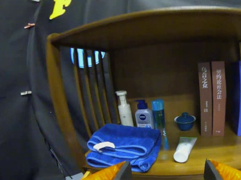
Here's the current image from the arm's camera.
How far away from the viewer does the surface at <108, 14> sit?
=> 101 cm
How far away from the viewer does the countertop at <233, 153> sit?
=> 27 cm
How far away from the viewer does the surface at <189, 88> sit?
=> 55 cm
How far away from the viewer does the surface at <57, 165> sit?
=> 122 cm
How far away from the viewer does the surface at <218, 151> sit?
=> 30 cm
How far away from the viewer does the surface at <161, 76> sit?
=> 59 cm
